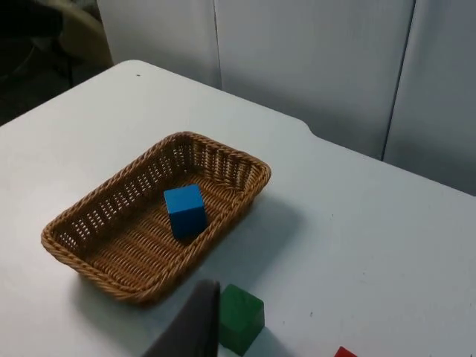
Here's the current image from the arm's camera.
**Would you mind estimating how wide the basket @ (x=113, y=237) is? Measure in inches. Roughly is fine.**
7

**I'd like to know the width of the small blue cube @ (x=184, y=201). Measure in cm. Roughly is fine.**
5

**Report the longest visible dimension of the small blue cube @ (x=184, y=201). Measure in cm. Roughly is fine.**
7

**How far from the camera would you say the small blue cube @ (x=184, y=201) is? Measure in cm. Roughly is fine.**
63

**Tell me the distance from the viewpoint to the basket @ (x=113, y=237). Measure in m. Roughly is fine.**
0.66

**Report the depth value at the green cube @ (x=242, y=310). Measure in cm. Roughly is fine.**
51

